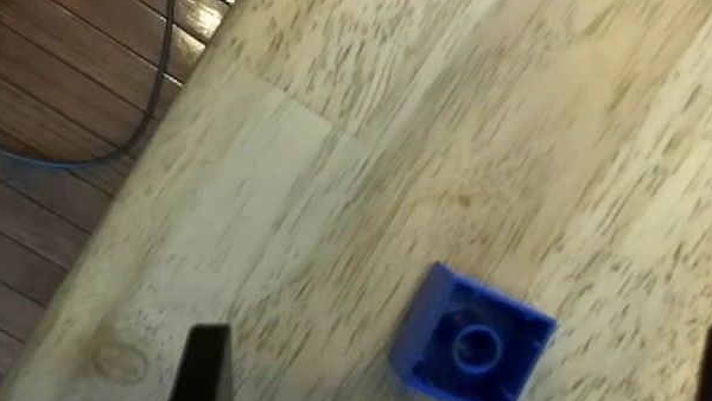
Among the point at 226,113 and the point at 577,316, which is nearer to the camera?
the point at 226,113

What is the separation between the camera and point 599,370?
0.847 feet

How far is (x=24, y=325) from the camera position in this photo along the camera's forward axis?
1163mm

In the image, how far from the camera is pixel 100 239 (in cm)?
23.4

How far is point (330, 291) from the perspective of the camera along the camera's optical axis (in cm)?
24.2

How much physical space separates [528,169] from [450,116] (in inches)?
1.05

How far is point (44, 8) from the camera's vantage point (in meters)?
1.10

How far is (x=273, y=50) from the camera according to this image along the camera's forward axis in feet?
0.76

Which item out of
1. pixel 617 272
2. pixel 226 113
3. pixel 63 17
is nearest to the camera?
pixel 226 113

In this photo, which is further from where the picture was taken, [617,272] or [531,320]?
[617,272]

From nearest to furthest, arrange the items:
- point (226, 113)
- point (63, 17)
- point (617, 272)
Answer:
point (226, 113)
point (617, 272)
point (63, 17)

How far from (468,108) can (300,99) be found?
0.150 feet

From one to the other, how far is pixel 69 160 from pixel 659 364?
1.00 metres

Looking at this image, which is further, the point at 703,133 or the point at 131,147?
the point at 131,147

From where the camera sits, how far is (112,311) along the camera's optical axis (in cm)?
23.4

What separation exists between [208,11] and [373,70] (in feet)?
3.09

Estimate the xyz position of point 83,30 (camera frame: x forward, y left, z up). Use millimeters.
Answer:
(1109, 349, 217)

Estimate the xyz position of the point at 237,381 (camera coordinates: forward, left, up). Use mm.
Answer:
(242, 34, -51)

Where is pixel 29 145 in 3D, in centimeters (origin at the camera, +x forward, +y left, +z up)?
(112.3, 42.9, 7.2)

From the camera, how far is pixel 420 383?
0.23m

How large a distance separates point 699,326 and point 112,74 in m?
0.98

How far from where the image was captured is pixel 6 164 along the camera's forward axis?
1.12m

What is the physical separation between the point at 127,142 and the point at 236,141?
951 millimetres
